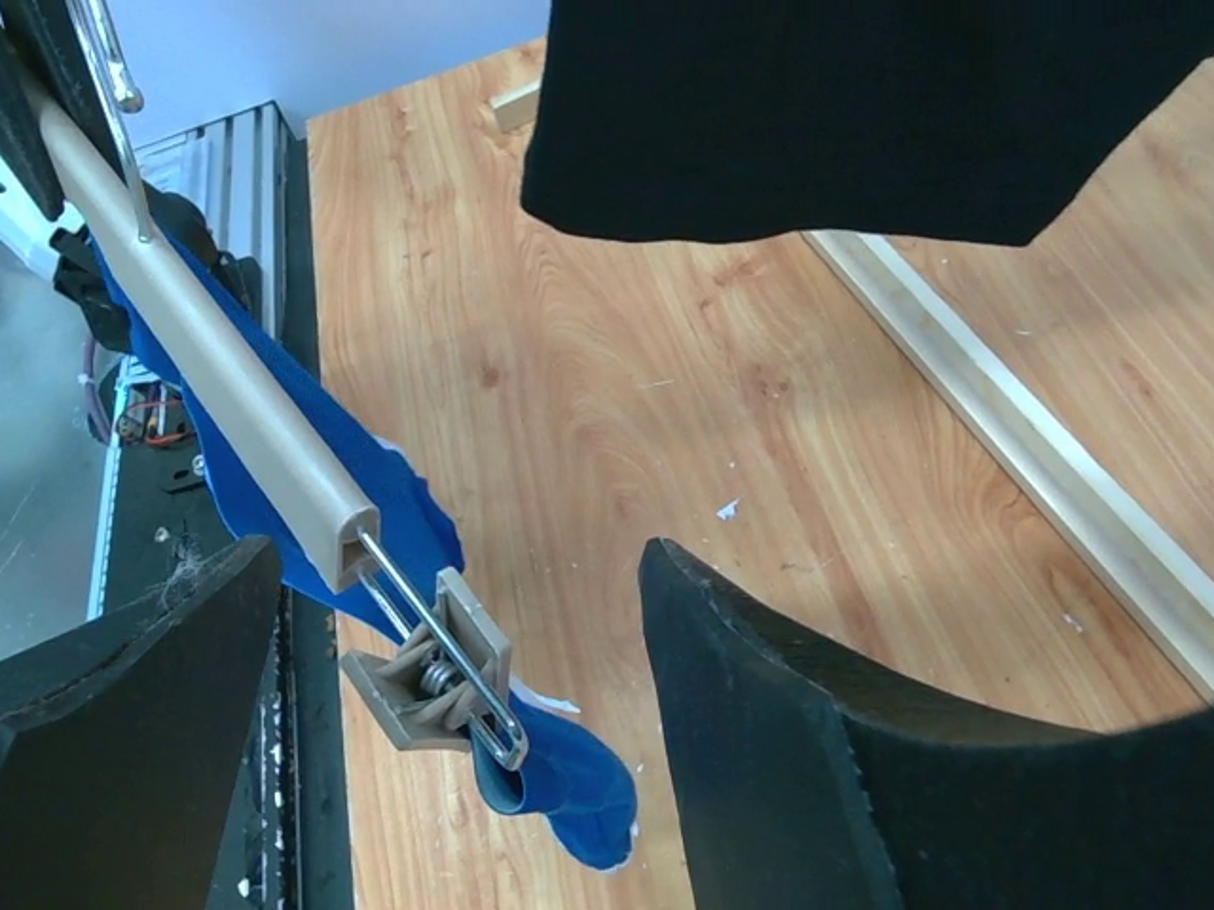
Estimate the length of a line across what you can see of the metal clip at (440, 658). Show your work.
Actual size ≈ 3.2 cm
Opposite edges: (426, 747), (455, 571)
Size in the image = sqrt((455 - 426)^2 + (747 - 571)^2) = 178 px
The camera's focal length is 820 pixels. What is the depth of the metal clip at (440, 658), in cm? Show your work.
Depth = focal length * actual size / size in the image = 820 * 3.2 / 178 = 14.7 cm
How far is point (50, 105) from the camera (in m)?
0.22
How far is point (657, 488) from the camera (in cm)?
45.2
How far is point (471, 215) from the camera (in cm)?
60.5
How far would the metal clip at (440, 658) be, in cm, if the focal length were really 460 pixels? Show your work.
Depth = focal length * actual size / size in the image = 460 * 3.2 / 178 = 8.3 cm
